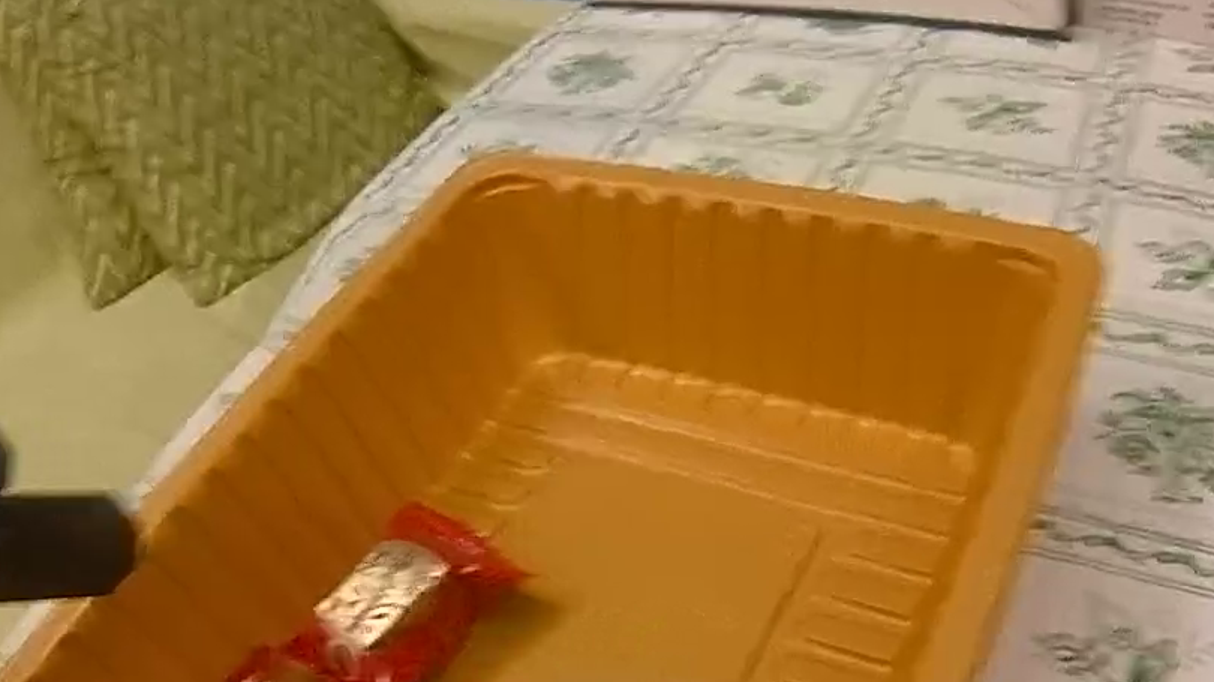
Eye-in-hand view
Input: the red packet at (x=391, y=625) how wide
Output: The red packet at (x=391, y=625): about 37 mm.
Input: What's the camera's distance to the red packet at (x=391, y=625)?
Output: It's about 293 mm away.
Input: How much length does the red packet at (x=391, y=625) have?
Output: Somewhere around 56 mm.
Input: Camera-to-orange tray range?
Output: Around 350 mm.
